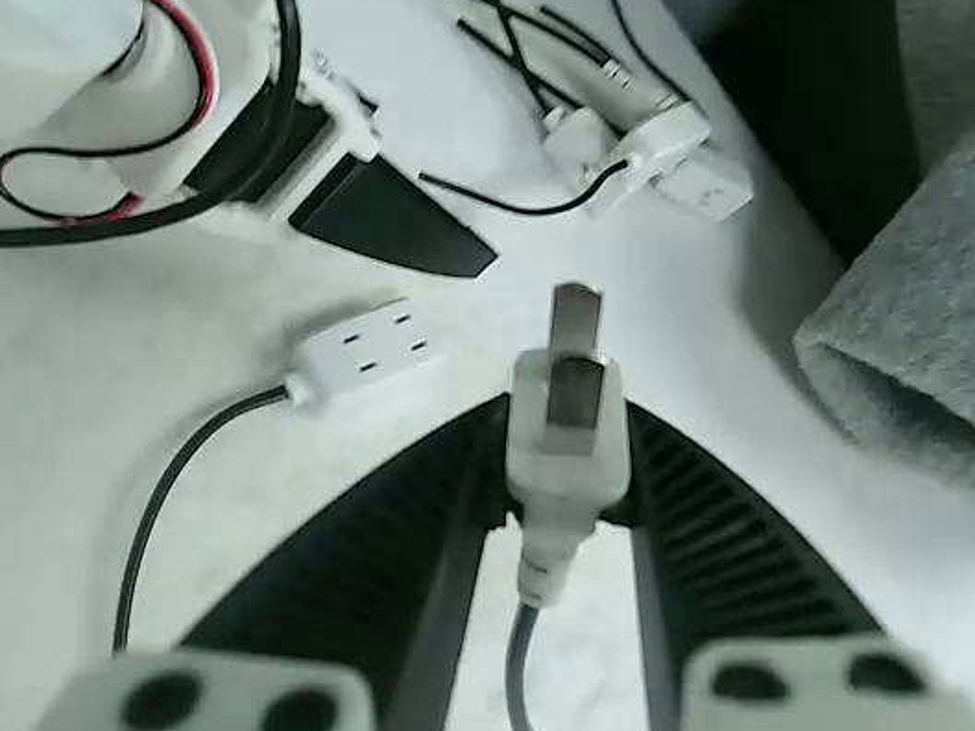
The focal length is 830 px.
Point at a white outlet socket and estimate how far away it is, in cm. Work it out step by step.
Pixel: (364, 344)
Opposite edges: (284, 383), (425, 323)
Size in pixels = sqrt((425 - 284)**2 + (383 - 323)**2) = 153 px
True size ~ 5.7 cm
Distance = focal length * true size / size in pixels = 830 * 5.7 / 153 = 30.9 cm
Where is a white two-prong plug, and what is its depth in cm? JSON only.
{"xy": [567, 412], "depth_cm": 11.7}
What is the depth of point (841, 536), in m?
0.415
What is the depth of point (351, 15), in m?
0.398
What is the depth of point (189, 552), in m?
0.260
